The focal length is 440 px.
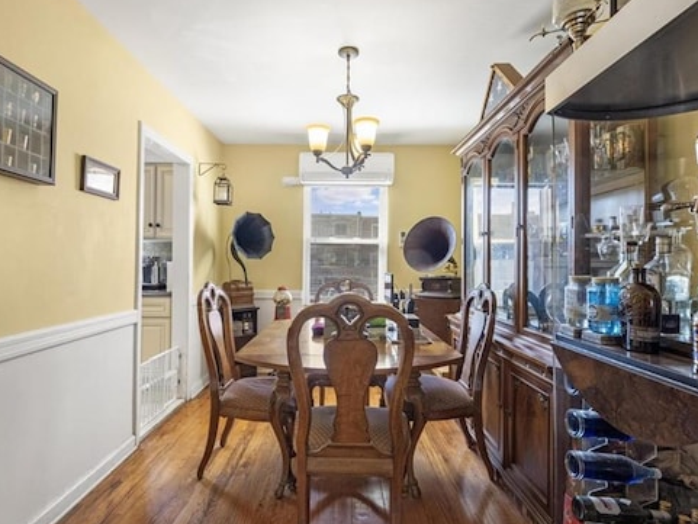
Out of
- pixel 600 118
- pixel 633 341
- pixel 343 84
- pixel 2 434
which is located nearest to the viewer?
pixel 633 341

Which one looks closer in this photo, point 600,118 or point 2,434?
point 600,118

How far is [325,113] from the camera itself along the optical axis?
11.9 feet

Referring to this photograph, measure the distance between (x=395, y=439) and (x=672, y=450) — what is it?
2.81ft

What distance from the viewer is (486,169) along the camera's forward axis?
104 inches

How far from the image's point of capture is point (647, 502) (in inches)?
43.5

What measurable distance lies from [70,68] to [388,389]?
2.09 m

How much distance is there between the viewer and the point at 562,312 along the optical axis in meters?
1.44

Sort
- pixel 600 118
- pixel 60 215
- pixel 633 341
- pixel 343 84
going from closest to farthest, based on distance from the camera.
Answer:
pixel 633 341
pixel 600 118
pixel 60 215
pixel 343 84

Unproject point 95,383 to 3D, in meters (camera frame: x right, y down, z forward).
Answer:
(-1.31, 0.63, 2.25)

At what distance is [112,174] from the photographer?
2418 millimetres

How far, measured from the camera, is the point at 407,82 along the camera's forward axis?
3013 mm

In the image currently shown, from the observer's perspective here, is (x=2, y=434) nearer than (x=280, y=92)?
Yes

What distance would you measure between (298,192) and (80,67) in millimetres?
2648

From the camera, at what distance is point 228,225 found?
4.63 m

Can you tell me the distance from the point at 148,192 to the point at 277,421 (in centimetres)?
276

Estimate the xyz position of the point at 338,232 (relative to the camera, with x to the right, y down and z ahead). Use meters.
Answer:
(-0.11, -0.31, 4.76)

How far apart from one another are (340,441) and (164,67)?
8.18 ft

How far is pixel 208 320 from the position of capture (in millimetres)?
2285

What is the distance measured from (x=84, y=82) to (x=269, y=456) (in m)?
2.26

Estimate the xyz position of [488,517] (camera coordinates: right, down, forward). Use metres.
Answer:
(0.63, 1.16, 2.00)

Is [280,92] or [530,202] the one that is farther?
[280,92]

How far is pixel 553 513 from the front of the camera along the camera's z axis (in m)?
1.50
